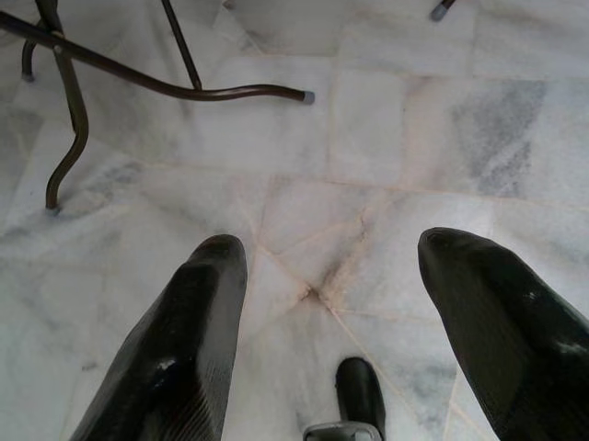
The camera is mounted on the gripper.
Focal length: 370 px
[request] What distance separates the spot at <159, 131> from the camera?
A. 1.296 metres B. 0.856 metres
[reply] B.
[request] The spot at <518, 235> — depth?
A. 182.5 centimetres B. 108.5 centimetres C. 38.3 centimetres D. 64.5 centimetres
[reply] D.
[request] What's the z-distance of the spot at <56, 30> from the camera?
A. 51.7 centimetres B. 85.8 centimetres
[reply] A.
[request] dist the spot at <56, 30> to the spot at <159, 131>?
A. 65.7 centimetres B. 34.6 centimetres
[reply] B.
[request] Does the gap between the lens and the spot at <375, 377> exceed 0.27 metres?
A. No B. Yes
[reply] B.
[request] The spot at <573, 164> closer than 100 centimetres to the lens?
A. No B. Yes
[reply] B.
